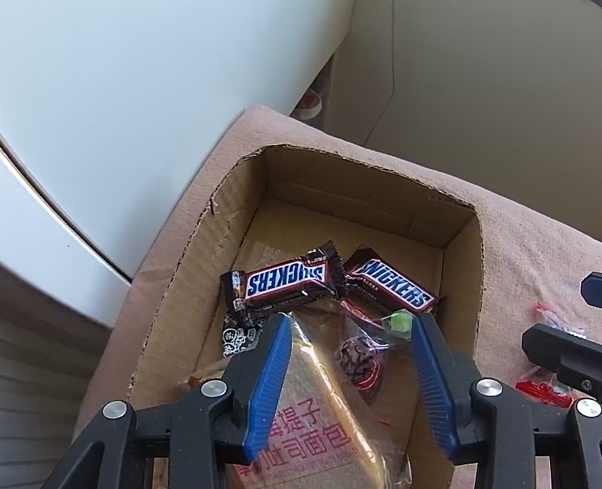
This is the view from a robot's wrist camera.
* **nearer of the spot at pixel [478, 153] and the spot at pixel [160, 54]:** the spot at pixel [160, 54]
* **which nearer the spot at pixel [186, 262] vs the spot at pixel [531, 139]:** the spot at pixel [186, 262]
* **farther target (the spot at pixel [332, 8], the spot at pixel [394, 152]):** the spot at pixel [394, 152]
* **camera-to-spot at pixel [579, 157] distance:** 56.2 cm
